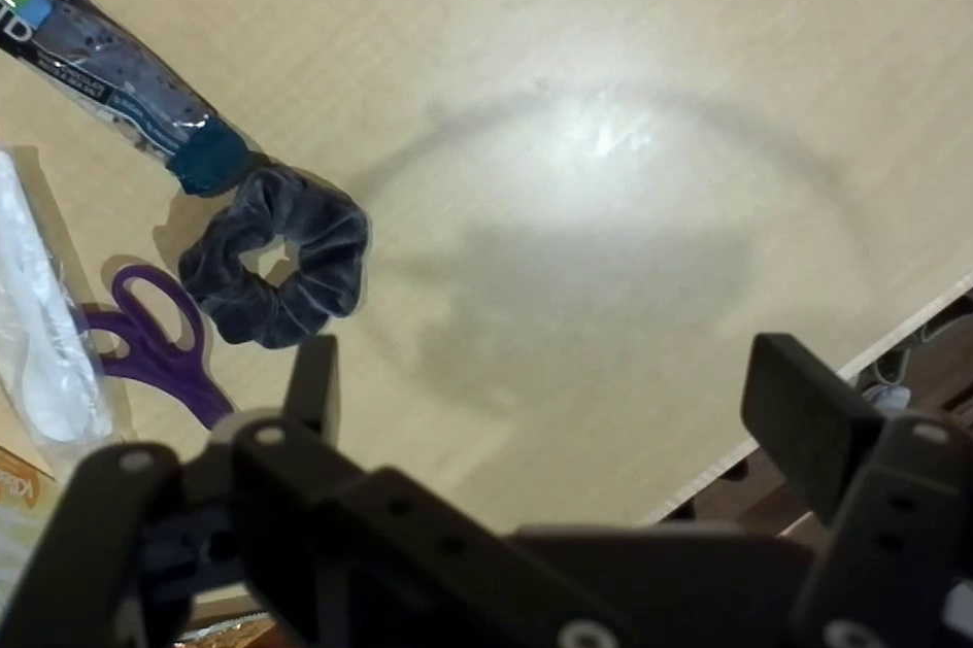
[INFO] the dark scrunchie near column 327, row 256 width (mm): 90
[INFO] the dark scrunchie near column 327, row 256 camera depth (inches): 15.8
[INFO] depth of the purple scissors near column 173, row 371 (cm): 42.5
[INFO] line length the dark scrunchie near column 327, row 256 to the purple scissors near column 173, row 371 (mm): 112
